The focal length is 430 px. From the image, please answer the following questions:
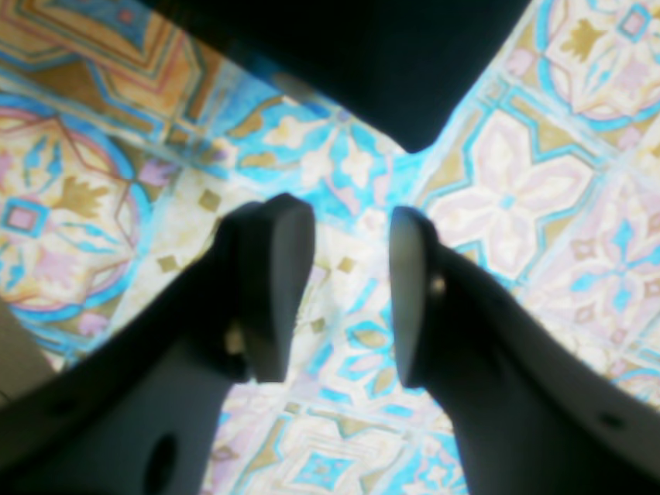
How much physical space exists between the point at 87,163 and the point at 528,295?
214mm

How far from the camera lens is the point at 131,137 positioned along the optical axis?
0.16 metres

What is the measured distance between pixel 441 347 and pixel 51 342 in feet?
0.55

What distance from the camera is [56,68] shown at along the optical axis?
144 mm

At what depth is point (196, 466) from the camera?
0.09m

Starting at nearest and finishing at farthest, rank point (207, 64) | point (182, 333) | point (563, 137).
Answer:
point (182, 333)
point (207, 64)
point (563, 137)

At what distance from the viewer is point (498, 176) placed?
0.20 meters

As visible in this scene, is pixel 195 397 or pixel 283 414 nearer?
pixel 195 397

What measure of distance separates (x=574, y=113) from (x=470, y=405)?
167 millimetres

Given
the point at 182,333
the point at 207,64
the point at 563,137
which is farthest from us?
the point at 563,137

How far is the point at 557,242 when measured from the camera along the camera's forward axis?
0.712ft

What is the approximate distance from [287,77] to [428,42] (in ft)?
0.18

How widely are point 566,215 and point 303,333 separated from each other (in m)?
0.14

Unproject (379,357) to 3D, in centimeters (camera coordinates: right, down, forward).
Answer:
(2.6, 5.7, 22.0)

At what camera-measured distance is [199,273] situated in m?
0.09

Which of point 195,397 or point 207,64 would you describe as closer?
point 195,397

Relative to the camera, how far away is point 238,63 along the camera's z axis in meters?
0.16

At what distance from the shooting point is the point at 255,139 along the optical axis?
0.17 metres

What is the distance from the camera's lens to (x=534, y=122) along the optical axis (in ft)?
0.63

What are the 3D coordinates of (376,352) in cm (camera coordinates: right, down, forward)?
(2.4, 5.4, 21.8)

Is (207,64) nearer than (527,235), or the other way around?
(207,64)

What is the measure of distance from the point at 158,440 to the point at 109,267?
0.404 feet

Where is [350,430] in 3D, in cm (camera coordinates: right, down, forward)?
(1.1, 10.2, 23.4)
